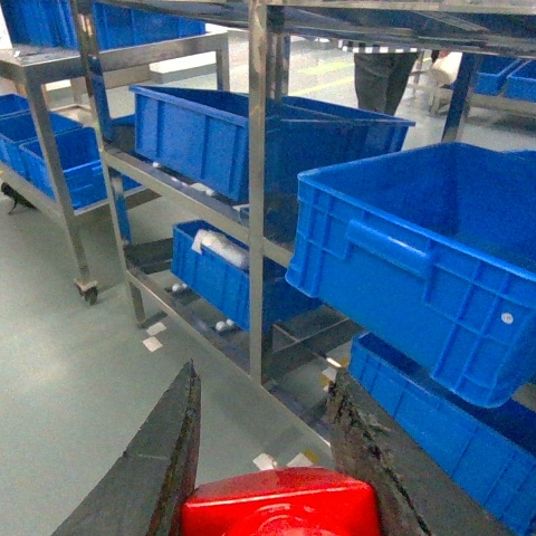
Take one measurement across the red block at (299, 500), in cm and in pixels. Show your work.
Actual size ≈ 3.2 cm
Endpoints: (187, 500), (375, 500)
Size in pixels = 375 − 187 = 188 px
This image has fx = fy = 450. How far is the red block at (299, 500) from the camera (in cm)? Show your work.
Distance = focal length × actual size / size in pixels = 450 × 3.2 / 188 = 7.7 cm
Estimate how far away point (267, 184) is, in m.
0.791
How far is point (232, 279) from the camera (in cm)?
121.2
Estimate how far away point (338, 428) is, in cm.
8.8
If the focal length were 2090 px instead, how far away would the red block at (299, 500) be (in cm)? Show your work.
Distance = focal length × actual size / size in pixels = 2090 × 3.2 / 188 = 35.6 cm
